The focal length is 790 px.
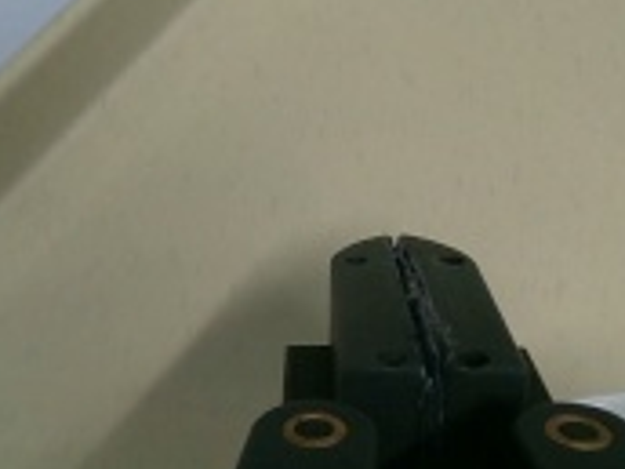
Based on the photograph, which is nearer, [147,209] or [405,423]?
[405,423]

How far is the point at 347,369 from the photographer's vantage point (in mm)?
76

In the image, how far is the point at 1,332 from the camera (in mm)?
108

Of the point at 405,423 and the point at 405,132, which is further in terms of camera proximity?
the point at 405,132

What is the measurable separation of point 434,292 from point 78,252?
54 mm

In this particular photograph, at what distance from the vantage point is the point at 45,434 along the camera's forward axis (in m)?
0.104

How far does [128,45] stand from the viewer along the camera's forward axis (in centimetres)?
12.4

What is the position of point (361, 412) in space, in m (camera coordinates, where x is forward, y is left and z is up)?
(0.076, -0.005, -0.017)

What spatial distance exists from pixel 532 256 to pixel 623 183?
0.077 feet

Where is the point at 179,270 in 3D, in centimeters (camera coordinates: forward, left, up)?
(11.6, 1.9, -0.5)

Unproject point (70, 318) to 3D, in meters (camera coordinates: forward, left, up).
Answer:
(0.111, 0.034, -0.012)

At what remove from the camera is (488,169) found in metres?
0.132

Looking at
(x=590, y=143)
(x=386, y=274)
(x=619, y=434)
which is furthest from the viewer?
(x=590, y=143)

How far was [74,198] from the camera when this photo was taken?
0.384 ft

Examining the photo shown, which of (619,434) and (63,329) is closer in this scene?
(619,434)

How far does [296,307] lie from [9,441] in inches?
1.70

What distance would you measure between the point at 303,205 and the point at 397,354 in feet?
0.161

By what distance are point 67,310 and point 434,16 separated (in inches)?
3.19

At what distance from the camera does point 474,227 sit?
0.418ft

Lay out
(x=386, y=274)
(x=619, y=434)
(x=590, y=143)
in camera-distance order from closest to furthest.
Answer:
(x=619, y=434) < (x=386, y=274) < (x=590, y=143)

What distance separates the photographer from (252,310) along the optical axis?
0.116 m

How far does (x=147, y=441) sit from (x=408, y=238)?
1.88 inches

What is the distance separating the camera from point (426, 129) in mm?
133
